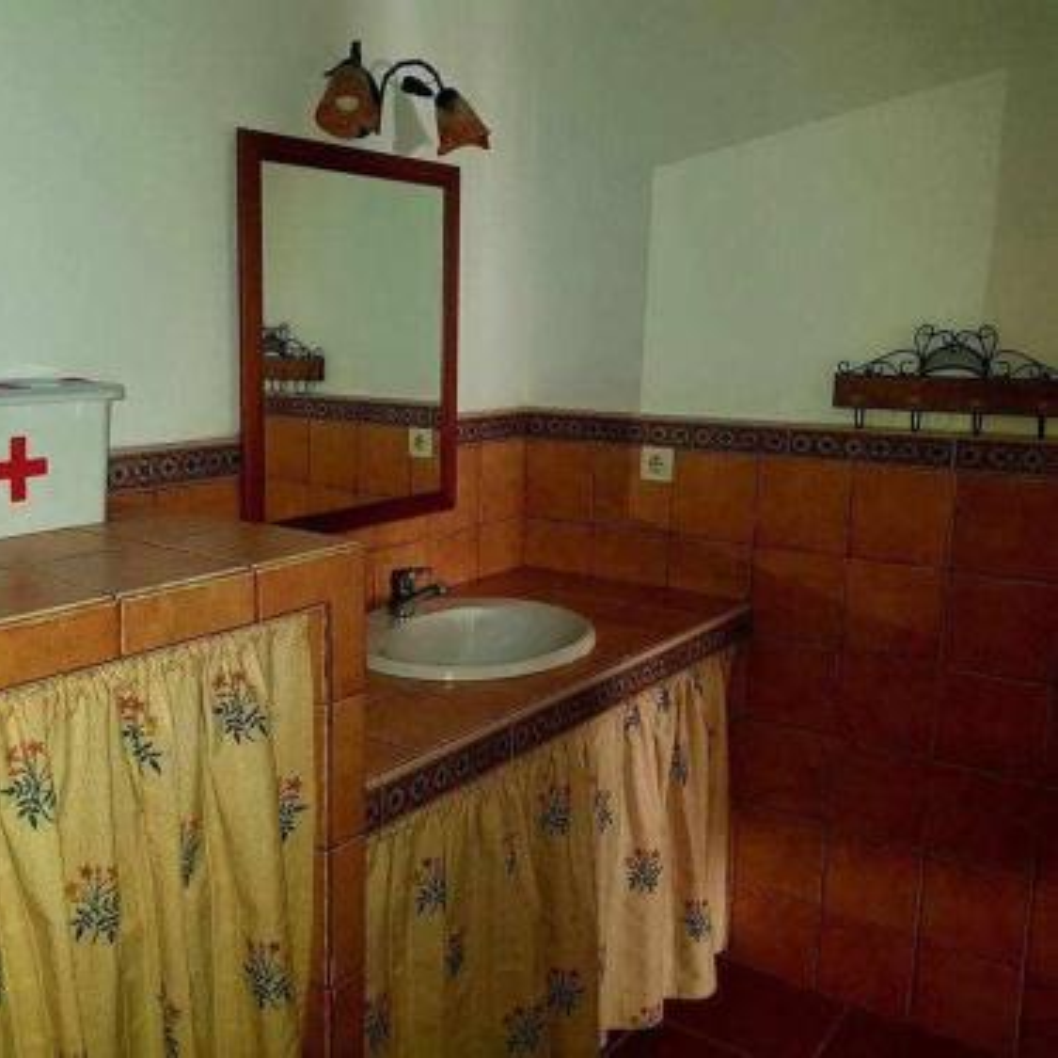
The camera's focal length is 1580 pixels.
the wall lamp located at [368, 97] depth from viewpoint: 9 ft
